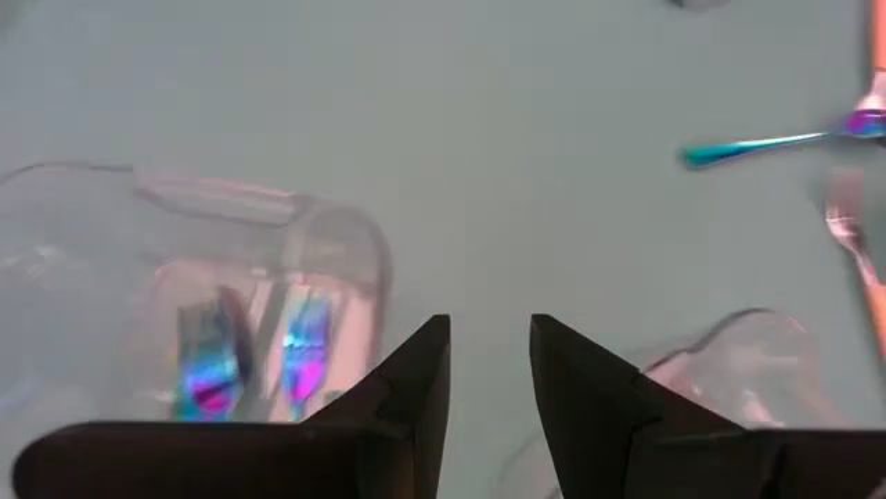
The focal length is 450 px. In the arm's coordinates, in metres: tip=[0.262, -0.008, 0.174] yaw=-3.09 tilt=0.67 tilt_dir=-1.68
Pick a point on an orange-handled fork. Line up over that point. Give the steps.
Orange-handled fork: at (845, 189)
Going straight down, the gripper lands at: (428, 372)
Error right in the image ≈ 0.337 m
Error up in the image ≈ 0.143 m
Image right, in the arm's axes = (cos(yaw), sin(yaw)) = (cos(-3.09), sin(-3.09)) = (-0.999, -0.052)
Image up, in the arm's axes = (-sin(yaw), cos(yaw)) = (0.052, -0.999)
Move = error right × image right + error up × image up = 0.337 × (-0.999, -0.052) + 0.143 × (0.052, -0.999) = (-0.329, -0.160) m
Goal = tip + move = (0.262, -0.008) + (-0.329, -0.160) = (-0.067, -0.168) m
Length of the move = √((-0.329)² + (-0.160)²) = 0.366 m
Lined up before the move (within 0.02 m)? 0.366 ≥ 0.02, so no
